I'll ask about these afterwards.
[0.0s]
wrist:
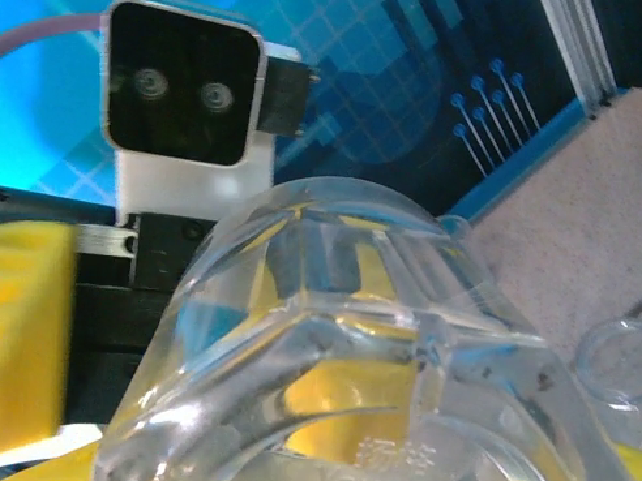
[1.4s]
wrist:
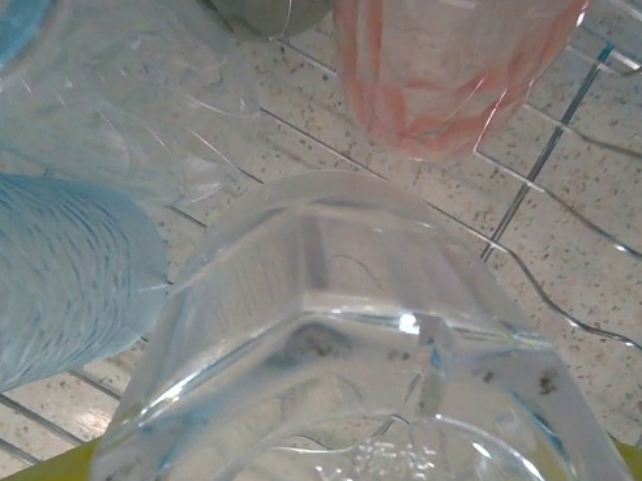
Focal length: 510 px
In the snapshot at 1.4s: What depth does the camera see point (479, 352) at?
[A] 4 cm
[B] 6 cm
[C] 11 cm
[B]
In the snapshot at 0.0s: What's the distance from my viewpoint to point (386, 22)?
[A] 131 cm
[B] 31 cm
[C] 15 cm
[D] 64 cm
[D]
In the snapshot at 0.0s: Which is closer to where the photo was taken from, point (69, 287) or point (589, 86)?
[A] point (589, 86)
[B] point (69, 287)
[B]
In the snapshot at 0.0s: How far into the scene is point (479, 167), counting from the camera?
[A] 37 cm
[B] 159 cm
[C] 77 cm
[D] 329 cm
[C]
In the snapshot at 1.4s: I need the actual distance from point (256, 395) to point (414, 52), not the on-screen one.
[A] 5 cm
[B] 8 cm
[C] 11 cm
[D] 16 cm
[C]
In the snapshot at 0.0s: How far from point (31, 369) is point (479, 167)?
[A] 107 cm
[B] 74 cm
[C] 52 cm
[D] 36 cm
[B]
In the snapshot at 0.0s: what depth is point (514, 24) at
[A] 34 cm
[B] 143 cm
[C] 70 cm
[C]
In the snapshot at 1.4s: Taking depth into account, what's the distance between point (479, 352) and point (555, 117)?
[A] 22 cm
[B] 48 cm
[A]
